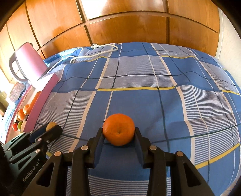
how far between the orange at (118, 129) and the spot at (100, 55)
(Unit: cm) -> roughly 29.6 cm
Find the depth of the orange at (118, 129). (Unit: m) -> roughly 0.101 m
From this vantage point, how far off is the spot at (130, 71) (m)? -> roughly 0.220 m
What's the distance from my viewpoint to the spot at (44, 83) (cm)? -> roughly 27.2 cm
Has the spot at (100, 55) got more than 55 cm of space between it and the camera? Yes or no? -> no
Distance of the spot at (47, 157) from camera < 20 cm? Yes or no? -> yes
